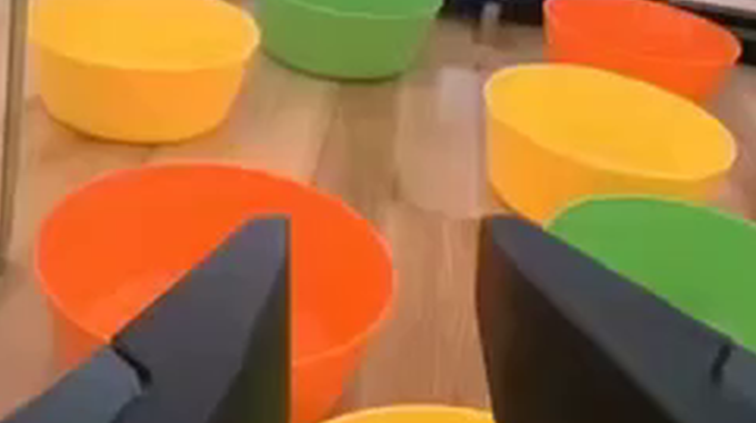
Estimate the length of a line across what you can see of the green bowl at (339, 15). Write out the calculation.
Real span ≈ 10.2 cm
Edges: (259, 2), (429, 31)
Apparent span = sqrt((429 - 259)^2 + (31 - 2)^2) = 172 px
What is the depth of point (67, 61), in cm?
47.2
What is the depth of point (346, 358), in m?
0.307
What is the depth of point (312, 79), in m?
0.599
